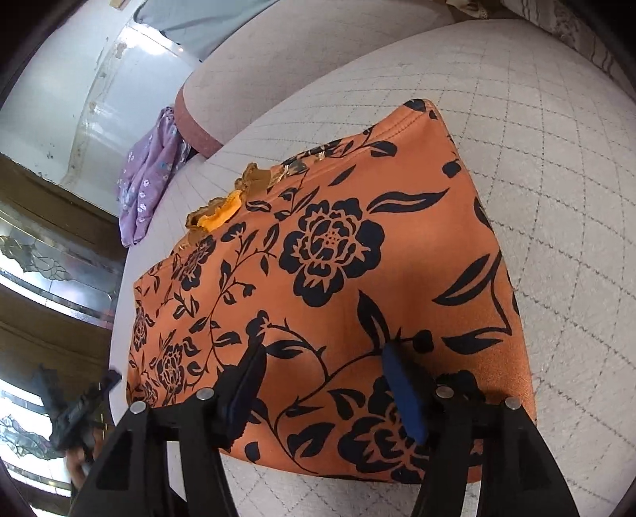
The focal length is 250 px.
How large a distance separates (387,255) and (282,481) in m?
0.16

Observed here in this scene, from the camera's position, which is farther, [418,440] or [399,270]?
[399,270]

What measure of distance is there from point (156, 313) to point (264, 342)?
0.651 ft

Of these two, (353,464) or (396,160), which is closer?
(353,464)

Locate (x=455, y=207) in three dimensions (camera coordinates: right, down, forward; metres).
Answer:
(0.067, -0.036, 0.106)

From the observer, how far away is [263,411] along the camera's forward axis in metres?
0.12

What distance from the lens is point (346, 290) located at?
5.11 inches

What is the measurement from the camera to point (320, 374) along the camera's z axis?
0.12m

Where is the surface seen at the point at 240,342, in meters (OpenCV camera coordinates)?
(-0.057, 0.044, 0.161)

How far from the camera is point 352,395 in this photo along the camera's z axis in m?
0.11

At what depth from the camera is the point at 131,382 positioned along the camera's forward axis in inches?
10.73

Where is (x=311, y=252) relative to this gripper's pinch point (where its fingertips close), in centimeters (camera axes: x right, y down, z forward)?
(-0.7, -5.4, 2.7)

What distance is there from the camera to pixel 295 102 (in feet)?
1.12

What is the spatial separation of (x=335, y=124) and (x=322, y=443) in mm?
285

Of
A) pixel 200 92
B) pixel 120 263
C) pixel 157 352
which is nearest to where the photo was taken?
pixel 157 352

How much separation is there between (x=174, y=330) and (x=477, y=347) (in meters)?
0.27

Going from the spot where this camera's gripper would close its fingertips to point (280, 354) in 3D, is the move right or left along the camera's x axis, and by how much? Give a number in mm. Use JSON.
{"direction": "left", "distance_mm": 25}

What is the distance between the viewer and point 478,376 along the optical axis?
79 millimetres

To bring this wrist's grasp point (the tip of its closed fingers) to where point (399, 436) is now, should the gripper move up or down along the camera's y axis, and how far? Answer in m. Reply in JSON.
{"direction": "down", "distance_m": 0.032}

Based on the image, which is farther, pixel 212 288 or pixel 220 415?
pixel 212 288

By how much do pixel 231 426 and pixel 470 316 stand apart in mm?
100

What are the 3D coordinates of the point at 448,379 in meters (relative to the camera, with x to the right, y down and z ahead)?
(0.053, 0.042, 0.087)

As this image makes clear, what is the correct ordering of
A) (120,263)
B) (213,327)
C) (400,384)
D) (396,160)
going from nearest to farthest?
(400,384) → (396,160) → (213,327) → (120,263)

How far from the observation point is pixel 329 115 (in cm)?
25.1

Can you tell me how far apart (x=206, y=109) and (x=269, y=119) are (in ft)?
0.65

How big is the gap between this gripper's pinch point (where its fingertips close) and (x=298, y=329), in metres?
0.02

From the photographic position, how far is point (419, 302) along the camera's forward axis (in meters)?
0.10
